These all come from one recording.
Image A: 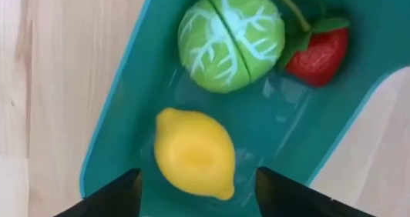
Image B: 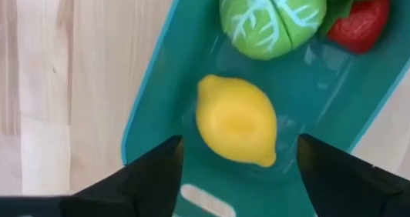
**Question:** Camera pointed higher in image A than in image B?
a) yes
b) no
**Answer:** a) yes

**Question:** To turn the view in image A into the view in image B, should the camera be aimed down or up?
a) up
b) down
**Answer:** b) down

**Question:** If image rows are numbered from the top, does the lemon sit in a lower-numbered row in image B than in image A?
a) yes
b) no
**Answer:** a) yes

